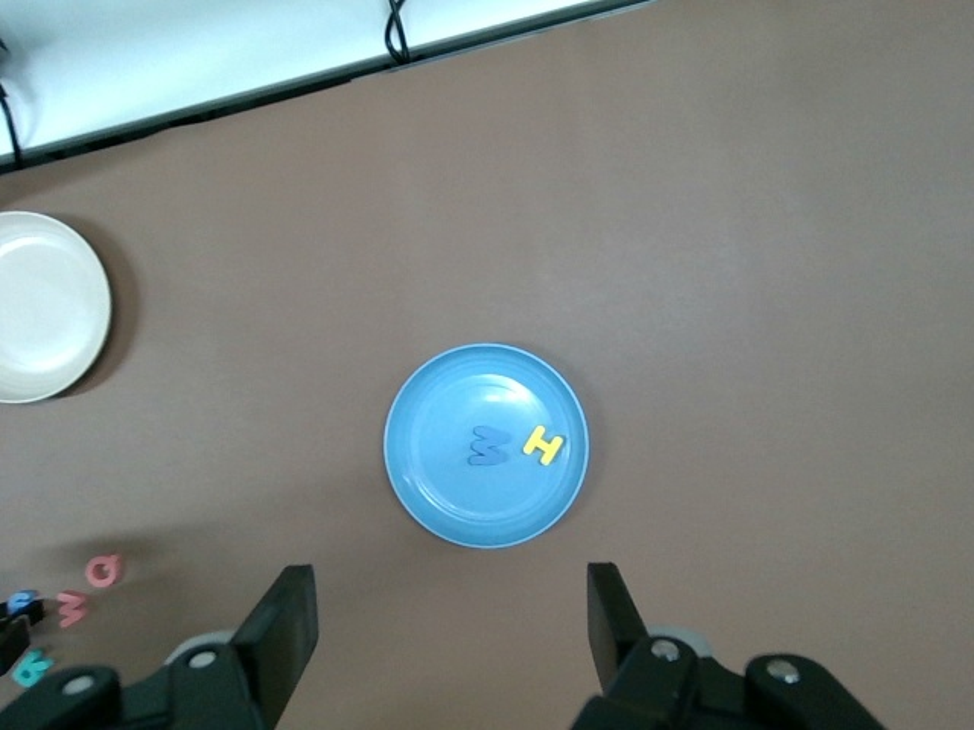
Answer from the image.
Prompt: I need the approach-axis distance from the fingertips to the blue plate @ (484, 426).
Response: It's 41.9 centimeters.

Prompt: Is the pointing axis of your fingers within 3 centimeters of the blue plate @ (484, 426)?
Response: no

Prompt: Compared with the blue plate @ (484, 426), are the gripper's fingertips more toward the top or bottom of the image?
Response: The gripper's fingertips are closer to the bottom edge than the blue plate @ (484, 426).

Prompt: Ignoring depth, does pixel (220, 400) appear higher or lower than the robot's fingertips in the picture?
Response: In the picture, pixel (220, 400) appears higher than the robot's fingertips.

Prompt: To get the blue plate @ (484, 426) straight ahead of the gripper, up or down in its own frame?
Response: You'd move down.

